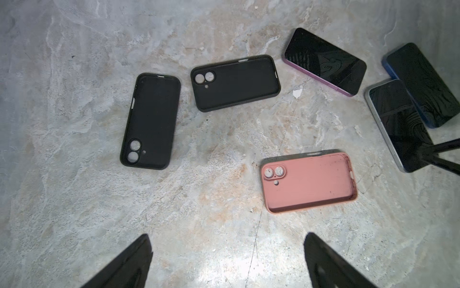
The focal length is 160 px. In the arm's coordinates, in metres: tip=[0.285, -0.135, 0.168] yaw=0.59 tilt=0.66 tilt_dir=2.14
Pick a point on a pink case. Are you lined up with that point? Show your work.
Pink case: pixel (317, 180)
Where the gripper would land, going straight down: (223, 204)
Error right in the image: about 0.154 m
Error up in the image: about 0.034 m
Image right, in the arm's axes = (cos(yaw), sin(yaw)) = (cos(0.59), sin(0.59)) = (0.831, 0.556)
Image up, in the arm's axes = (-sin(yaw), cos(yaw)) = (-0.556, 0.831)
Move = error right * image right + error up * image up = 0.154 * (0.831, 0.556) + 0.034 * (-0.556, 0.831) = (0.109, 0.114) m
Goal = tip + move = (0.285, -0.135) + (0.109, 0.114) = (0.394, -0.021) m
Distance to move = sqrt(0.109^2 + 0.114^2) = 0.158 m
Lined up (within 0.02 m)? 0.158 >= 0.02, so no
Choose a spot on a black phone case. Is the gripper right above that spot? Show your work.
Black phone case: pixel (246, 81)
Where the gripper would land, going straight down: (223, 204)
Error right in the image: about 0.043 m
Error up in the image: about 0.197 m
Image right, in the arm's axes = (cos(yaw), sin(yaw)) = (cos(0.59), sin(0.59)) = (0.831, 0.556)
Image up, in the arm's axes = (-sin(yaw), cos(yaw)) = (-0.556, 0.831)
Move = error right * image right + error up * image up = 0.043 * (0.831, 0.556) + 0.197 * (-0.556, 0.831) = (-0.074, 0.188) m
Goal = tip + move = (0.285, -0.135) + (-0.074, 0.188) = (0.211, 0.053) m
Distance to move = sqrt((-0.074)^2 + 0.188^2) = 0.202 m
Lined up (within 0.02 m)? 0.202 >= 0.02, so no
